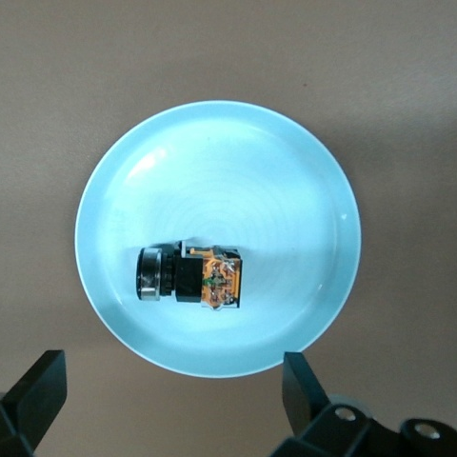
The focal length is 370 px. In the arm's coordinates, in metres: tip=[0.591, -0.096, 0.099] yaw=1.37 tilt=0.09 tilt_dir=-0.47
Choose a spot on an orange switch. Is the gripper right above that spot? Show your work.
Orange switch: at (192, 276)
Spot straight below the gripper: (184, 306)
Error right in the image ≈ 0.006 m
Error up in the image ≈ 0.023 m
Image right, in the arm's axes = (cos(yaw), sin(yaw)) = (cos(1.37), sin(1.37)) = (0.199, 0.980)
Image up, in the arm's axes = (-sin(yaw), cos(yaw)) = (-0.980, 0.199)
Move = error right · image right + error up · image up = 0.006 · (0.199, 0.980) + 0.023 · (-0.980, 0.199) = (-0.021, 0.010) m
Goal = tip + move = (0.591, -0.096) + (-0.021, 0.010) = (0.570, -0.086) m
Length of the move = √((-0.021)² + 0.010²) = 0.023 m
Lined up (within 0.02 m)? 0.023 ≥ 0.02, so no
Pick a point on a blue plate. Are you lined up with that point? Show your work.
Blue plate: at (119, 229)
Spot straight below the gripper: (184, 306)
Error right in the image ≈ -0.046 m
Error up in the image ≈ 0.049 m
Image right, in the arm's axes = (cos(yaw), sin(yaw)) = (cos(1.37), sin(1.37)) = (0.199, 0.980)
Image up, in the arm's axes = (-sin(yaw), cos(yaw)) = (-0.980, 0.199)
Move = error right · image right + error up · image up = -0.046 · (0.199, 0.980) + 0.049 · (-0.980, 0.199) = (-0.057, -0.035) m
Goal = tip + move = (0.591, -0.096) + (-0.057, -0.035) = (0.534, -0.131) m
Length of the move = √((-0.057)² + (-0.035)²) = 0.067 m
Lined up (within 0.02 m)? 0.067 ≥ 0.02, so no
